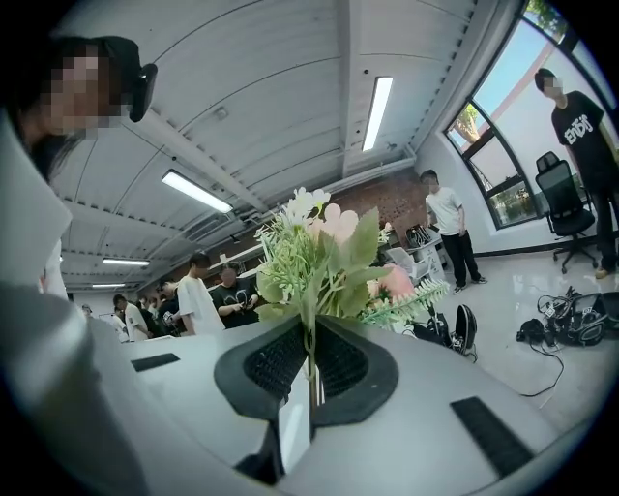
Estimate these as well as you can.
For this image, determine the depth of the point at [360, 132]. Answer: 2.0 metres
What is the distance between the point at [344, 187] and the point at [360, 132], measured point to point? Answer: 1.2 metres
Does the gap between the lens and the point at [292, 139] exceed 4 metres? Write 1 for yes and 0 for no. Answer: 0
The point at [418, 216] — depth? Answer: 2.8 metres
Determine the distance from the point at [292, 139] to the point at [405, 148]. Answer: 2.7 metres
